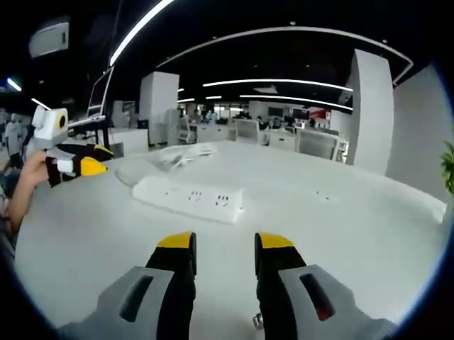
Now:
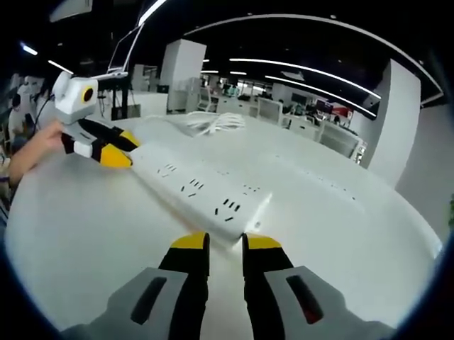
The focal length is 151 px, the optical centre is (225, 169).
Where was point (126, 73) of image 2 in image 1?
[104, 116]
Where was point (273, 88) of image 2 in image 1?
[249, 106]
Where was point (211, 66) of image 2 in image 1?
[186, 94]
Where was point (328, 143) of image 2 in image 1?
[308, 149]
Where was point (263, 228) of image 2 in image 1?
[224, 241]
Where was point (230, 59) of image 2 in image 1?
[203, 85]
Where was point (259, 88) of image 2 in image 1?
[236, 108]
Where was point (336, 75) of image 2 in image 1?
[307, 80]
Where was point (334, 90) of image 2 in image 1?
[308, 95]
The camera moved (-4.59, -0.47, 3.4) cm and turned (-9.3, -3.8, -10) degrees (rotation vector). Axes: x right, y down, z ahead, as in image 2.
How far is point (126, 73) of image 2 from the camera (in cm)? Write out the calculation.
Match in image 1: (104, 116)
Lens distortion: too large to triangulate
Depth ≈ 42.0 cm
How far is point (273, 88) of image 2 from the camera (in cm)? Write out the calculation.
Match in image 1: (249, 106)
Lens distortion: too large to triangulate
Depth ≈ 443.5 cm
